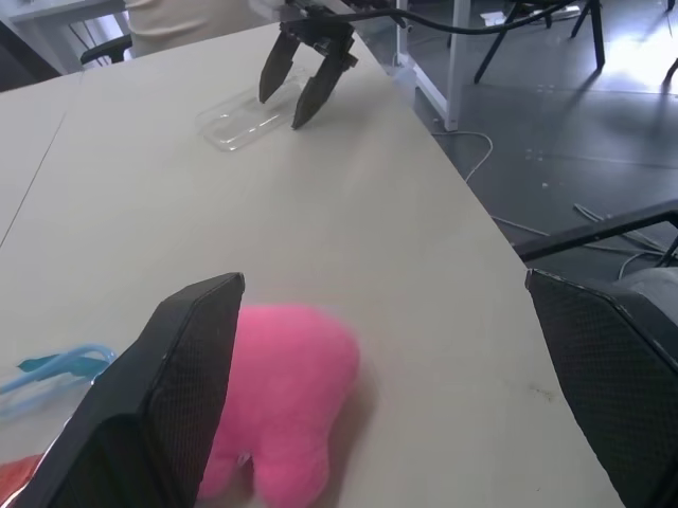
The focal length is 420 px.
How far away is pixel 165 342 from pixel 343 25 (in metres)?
0.397

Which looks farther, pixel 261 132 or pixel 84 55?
pixel 84 55

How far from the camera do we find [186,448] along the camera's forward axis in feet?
0.215

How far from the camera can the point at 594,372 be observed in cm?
7.6

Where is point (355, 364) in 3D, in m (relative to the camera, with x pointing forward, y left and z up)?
(0.204, -0.008, -0.054)

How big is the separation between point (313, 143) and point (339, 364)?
11.35 inches

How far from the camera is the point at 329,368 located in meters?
0.191

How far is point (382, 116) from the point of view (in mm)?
445

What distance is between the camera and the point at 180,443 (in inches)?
2.50

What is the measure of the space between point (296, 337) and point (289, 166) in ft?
0.828

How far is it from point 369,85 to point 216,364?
1.550ft

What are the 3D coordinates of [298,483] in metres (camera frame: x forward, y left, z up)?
(0.180, 0.018, -0.099)

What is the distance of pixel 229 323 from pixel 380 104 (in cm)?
41.9

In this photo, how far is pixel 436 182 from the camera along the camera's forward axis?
0.365 m

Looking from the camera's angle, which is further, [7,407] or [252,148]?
[252,148]

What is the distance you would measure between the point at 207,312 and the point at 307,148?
366 mm

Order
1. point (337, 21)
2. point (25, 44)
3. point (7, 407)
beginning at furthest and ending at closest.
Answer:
point (25, 44) > point (337, 21) > point (7, 407)

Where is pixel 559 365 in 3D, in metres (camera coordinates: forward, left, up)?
(0.088, -0.047, -0.024)

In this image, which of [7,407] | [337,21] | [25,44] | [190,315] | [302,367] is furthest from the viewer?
[25,44]

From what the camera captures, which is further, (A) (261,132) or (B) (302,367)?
(A) (261,132)

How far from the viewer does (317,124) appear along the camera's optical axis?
451 mm

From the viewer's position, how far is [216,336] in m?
0.081

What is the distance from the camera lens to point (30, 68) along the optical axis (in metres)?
0.869
